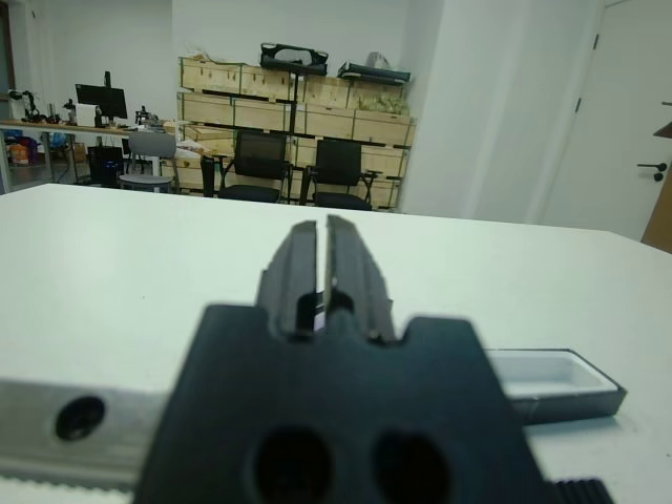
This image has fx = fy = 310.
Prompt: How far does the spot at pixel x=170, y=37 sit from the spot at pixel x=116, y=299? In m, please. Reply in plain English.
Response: A string stretched from the spot at pixel x=116, y=299 to the spot at pixel x=170, y=37 would measure 4.171 m.

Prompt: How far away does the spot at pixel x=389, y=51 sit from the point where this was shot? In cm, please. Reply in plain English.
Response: The camera is separated from the spot at pixel x=389, y=51 by 327.4 cm.

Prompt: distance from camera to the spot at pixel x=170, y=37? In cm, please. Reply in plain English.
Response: In camera coordinates, the spot at pixel x=170, y=37 has a depth of 336.0 cm.

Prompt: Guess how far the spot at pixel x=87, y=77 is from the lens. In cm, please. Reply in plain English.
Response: The range from the camera to the spot at pixel x=87, y=77 is 348.3 cm.

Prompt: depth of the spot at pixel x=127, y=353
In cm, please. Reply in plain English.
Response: In camera coordinates, the spot at pixel x=127, y=353 has a depth of 21.3 cm.

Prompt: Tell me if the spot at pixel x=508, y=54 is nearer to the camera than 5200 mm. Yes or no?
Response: yes

